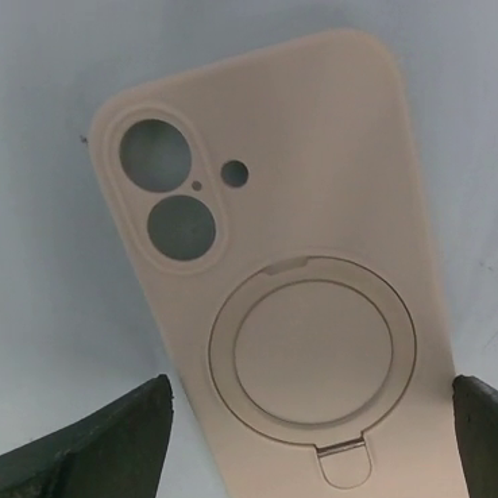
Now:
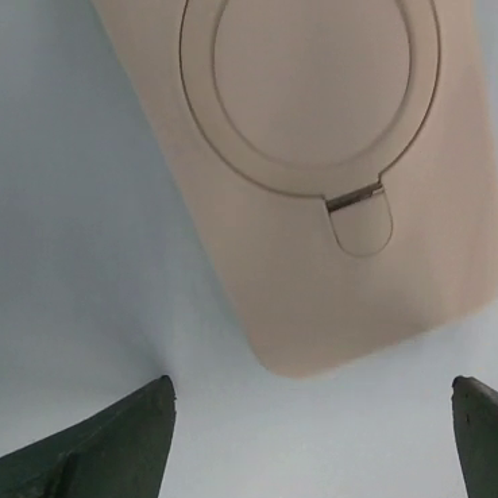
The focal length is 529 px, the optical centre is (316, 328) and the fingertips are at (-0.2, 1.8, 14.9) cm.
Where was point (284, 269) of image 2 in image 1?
[278, 492]
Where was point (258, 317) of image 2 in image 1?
out of view
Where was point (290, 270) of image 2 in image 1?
[284, 494]
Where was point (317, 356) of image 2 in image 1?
out of view
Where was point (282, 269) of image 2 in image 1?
[277, 492]
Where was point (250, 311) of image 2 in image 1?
out of view
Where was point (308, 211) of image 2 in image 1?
[301, 454]
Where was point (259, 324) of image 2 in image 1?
out of view
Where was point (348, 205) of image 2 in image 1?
[335, 452]
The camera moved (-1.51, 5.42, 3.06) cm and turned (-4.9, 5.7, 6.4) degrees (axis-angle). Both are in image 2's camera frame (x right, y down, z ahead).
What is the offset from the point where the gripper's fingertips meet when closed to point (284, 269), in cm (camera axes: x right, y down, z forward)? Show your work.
In image 1: (278, 492)
Lens distortion: small
With the camera's turn undone = (278, 492) rotated by (4.9, -5.7, -6.4) degrees = (242, 451)
Disparity in y = 451 - 269 = 182 px
Pixels from centre = 451 - 328 = 123 px
Depth = (focal length * move down - pixels from centre * move ahead) / disparity = (529 * 5.42 - 123 * 3.06) / 182 = (2867.18 - 376.38) / 182 = 2490.8 / 182 = 13.7 cm
Right of the camera = (x - centre x) * depth / focal length = (284 - 316) * 13.7 / 529 = -0.8 cm
Down from the camera = (y - centre y) * depth / focal length = (269 - 328) * 13.7 / 529 = -1.5 cm
From the fingertips = (right, down, depth) - fingertips = (-0.8, -1.5, 13.7) - (-0.2, 1.8, 14.9) = (-0.6, -3.3, -1.2) cm
Between the fingers? no
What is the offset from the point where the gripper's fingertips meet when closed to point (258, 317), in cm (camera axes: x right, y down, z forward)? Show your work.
In image 1: out of view, so can't triangulate
Estimated depth ≈ 14.0 cm
Right of the camera = (x - centre x) * depth / focal length = (258 - 316) * 14.0 / 529 = -1.5 cm
Down from the camera = (y - centre y) * depth / focal length = (317 - 328) * 14.0 / 529 = -0.3 cm
From the fingertips = (right, down, depth) - fingertips = (-1.5, -0.3, 14.0) - (-0.2, 1.8, 14.9) = (-1.3, -2.1, -0.9) cm
Between the fingers? no
